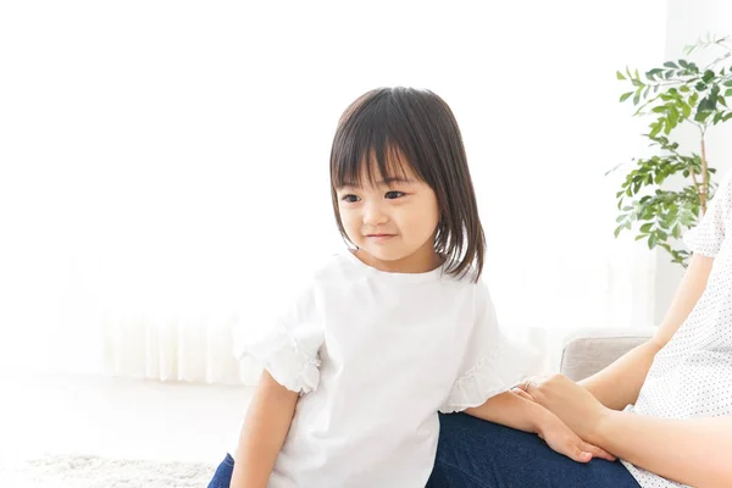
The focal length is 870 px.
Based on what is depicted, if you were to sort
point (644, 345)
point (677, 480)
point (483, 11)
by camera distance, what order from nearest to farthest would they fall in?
point (677, 480)
point (644, 345)
point (483, 11)

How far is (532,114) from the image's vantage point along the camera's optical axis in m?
2.99

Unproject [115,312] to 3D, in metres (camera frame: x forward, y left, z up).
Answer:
(3.25, 0.94, -0.26)

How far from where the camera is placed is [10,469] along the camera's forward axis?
2387 millimetres

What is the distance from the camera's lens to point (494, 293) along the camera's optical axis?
123 inches

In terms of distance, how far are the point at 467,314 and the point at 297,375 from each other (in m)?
0.28

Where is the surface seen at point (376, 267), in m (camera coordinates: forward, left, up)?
(1.32, -0.02, -0.04)

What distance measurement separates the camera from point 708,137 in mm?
3014

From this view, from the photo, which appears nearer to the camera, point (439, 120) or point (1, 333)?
point (439, 120)

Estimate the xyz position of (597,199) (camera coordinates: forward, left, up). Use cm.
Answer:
(301, -80, 15)

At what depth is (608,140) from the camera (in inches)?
117

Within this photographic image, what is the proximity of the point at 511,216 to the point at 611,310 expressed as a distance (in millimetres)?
483

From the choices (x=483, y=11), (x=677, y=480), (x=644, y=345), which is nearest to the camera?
(x=677, y=480)

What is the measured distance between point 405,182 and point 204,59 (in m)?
2.06

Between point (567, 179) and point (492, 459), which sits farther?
point (567, 179)

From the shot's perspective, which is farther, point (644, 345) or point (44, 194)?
point (44, 194)

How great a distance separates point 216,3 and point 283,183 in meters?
0.68

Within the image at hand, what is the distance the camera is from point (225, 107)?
311cm

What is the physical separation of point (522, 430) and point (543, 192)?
5.76ft

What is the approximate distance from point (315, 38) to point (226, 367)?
4.07 feet

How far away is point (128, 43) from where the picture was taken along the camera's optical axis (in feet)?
10.3

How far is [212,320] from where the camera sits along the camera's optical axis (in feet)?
10.5

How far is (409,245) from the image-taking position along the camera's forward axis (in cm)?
126
